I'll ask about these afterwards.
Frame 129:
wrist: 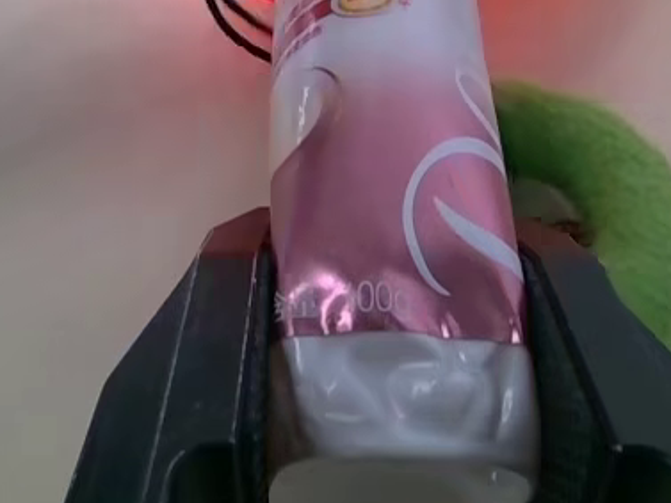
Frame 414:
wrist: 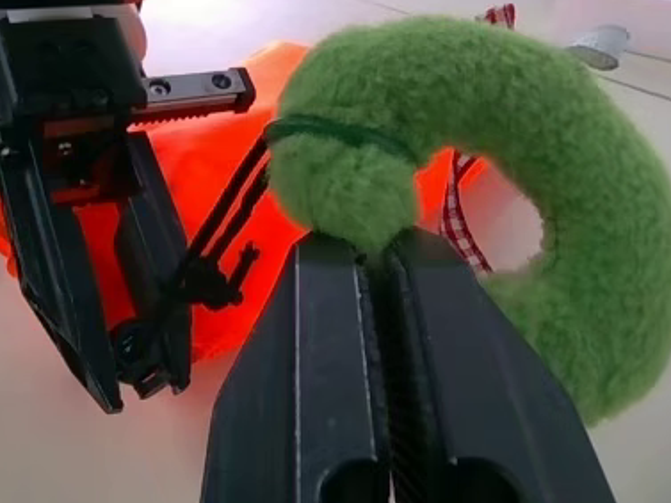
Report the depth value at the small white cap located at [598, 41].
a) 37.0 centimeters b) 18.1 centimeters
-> a
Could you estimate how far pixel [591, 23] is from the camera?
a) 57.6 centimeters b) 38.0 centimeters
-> b
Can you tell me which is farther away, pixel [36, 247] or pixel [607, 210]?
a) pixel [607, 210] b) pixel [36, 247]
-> b
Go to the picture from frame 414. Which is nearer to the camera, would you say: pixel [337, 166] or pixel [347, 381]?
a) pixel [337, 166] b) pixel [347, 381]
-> b
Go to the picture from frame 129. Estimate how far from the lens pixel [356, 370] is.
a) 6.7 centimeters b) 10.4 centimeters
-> a
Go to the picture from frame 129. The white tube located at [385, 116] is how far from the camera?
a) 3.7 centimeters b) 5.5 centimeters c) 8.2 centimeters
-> c
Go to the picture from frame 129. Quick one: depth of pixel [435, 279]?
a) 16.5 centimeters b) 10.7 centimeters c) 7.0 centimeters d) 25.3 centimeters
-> c
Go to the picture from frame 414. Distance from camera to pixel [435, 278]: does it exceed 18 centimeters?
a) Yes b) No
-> b
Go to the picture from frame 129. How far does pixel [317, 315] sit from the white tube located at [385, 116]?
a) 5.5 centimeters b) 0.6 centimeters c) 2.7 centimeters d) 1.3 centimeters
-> c
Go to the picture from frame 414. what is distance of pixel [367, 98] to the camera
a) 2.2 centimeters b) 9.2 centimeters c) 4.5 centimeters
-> b
